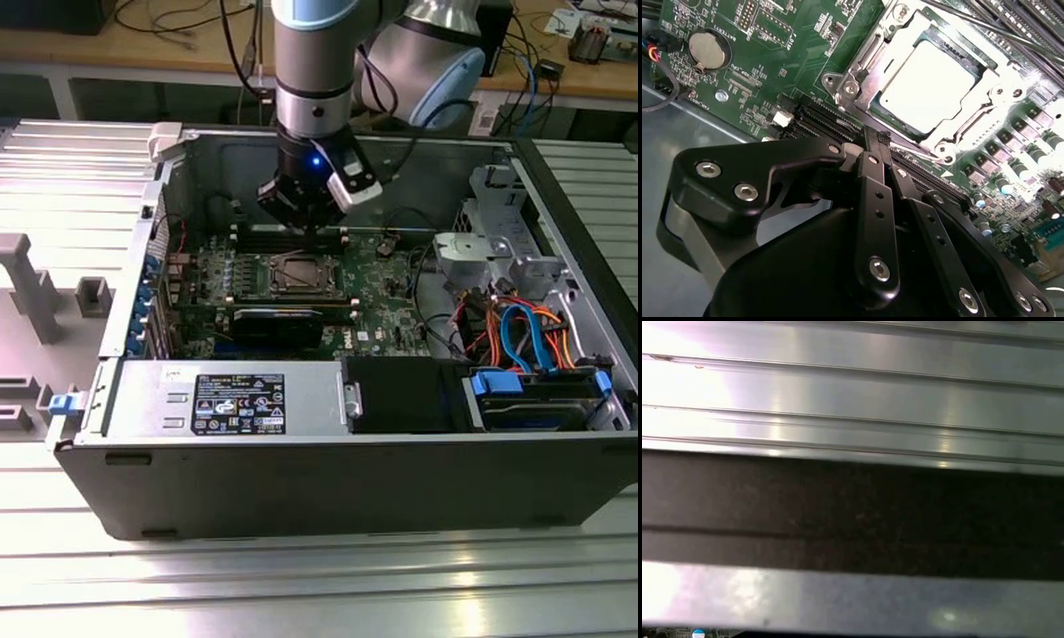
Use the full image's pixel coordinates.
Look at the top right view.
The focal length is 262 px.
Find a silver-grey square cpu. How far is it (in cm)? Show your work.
Location: (926, 87)
Edge pixels: (905, 121), (951, 59)
Size in pixels = sqrt((951 - 905)^2 + (121 - 59)^2) = 77 px
Actual size ≈ 4.1 cm
Distance = focal length * actual size / size in pixels = 262 * 4.1 / 77 = 14.0 cm
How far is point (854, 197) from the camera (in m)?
0.095
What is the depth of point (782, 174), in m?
0.089
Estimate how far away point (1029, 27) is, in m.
0.130
